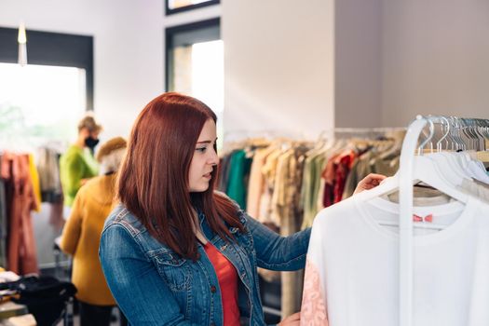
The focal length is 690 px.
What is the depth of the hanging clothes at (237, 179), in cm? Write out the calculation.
Endpoints: (243, 149), (236, 202)
Real size ≈ 33.5 cm
Apparent size = √((243 − 236)² + (202 − 149)²) = 53 px
Distance from the camera = focal length × real size / apparent size = 690 × 33.5 / 53 = 436.1 cm
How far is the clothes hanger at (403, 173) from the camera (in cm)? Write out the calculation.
Endpoints: (420, 116), (400, 230)
Real size ≈ 24.5 cm
Apparent size = √((420 − 400)² + (230 − 116)²) = 116 px
Distance from the camera = focal length × real size / apparent size = 690 × 24.5 / 116 = 145.7 cm
